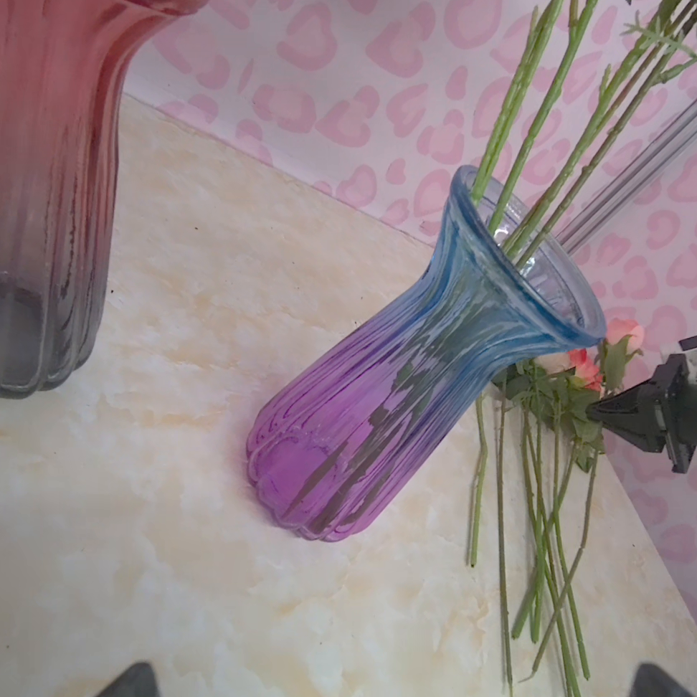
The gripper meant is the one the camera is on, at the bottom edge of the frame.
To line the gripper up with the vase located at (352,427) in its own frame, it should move 18 millimeters left and 41 millimeters down.
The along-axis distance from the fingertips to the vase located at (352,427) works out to 182 millimeters.
